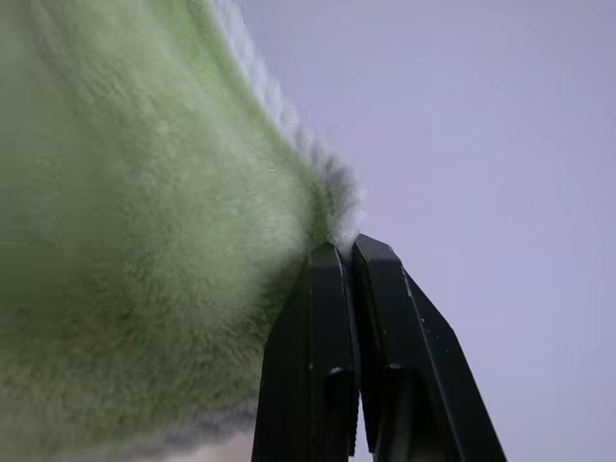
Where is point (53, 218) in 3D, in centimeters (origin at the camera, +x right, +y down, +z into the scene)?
(-5.9, -0.3, 8.9)

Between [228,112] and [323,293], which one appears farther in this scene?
[228,112]

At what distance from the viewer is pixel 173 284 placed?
0.274 ft

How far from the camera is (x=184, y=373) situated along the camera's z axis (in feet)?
0.264

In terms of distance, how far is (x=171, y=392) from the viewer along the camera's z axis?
8.0 cm

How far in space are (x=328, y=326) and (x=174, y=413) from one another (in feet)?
0.137

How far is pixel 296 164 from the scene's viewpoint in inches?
4.07

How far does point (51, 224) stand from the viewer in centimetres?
8.9

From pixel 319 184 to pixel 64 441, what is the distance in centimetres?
8.1

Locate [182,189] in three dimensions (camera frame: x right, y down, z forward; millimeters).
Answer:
(-28, -10, 89)

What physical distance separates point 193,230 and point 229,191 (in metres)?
0.013

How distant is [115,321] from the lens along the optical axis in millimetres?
82

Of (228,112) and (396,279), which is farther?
(228,112)

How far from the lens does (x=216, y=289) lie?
0.277ft

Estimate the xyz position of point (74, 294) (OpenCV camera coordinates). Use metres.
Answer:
(-0.051, 0.014, 0.084)

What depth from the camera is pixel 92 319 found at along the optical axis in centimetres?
8.2

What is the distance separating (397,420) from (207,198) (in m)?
0.062

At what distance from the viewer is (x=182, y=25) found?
0.100m
